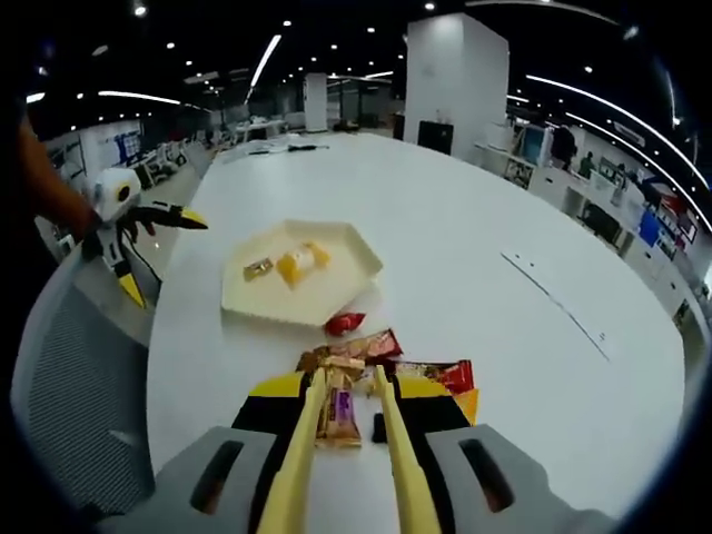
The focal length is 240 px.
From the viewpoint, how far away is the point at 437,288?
1.004ft

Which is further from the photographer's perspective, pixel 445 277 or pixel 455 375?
pixel 445 277

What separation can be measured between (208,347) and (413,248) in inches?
13.06

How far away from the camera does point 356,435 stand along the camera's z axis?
15.7cm

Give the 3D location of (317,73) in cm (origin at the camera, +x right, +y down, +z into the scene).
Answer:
(-84.9, -501.3, 434.8)

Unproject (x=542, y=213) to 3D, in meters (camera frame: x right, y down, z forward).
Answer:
(0.631, -0.194, 0.568)

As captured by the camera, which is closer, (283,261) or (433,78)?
(283,261)

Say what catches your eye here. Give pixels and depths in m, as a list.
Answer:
- snack packets (367,367): 0.207 m
- snack wrappers (385,347): 0.221 m

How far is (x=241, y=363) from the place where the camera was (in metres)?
0.216

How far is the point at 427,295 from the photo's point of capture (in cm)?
29.6

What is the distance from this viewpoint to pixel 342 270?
32.2 cm

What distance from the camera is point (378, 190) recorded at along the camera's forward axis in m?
0.581

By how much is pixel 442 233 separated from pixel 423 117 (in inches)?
116.45

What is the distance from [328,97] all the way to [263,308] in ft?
21.259

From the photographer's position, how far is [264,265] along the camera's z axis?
0.317 meters

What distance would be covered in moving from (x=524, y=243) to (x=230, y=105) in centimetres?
668.8

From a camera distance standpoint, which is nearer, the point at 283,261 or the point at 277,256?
the point at 283,261

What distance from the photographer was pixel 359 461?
146mm
